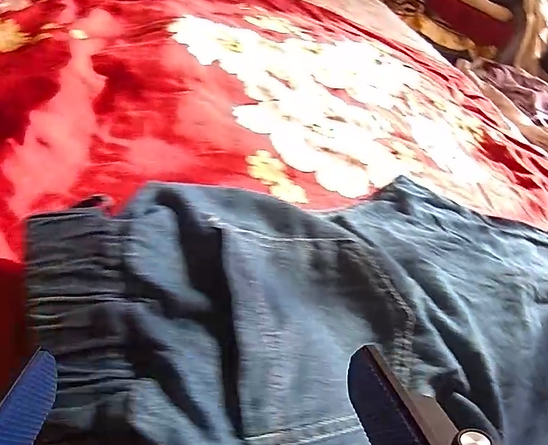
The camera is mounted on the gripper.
[request] Would point (272, 443) be more than 0.07 meters from the camera in this shot? (Y/N)
[reply] Y.
[request] Any idea how far point (64, 109) is from point (146, 407)? Measure in meters. Tell me briefly.
[reply] Roughly 0.218 meters in a straight line.
[request] Which is farther from the spot the photo was taken from, point (182, 41) or point (146, 407)? Tell me briefly.
[reply] Point (182, 41), by depth.
[request] Find out if point (108, 34) is farther than 0.2 meters from the camera
(Y/N)
[reply] Y.
[request] Quick one: depth of point (64, 109)? Measure in meters. Tell me briefly.
[reply] It's roughly 0.260 meters from the lens.
[request] Less than 0.4 meters from the camera: is that where point (340, 241) is? (Y/N)
[reply] Y.
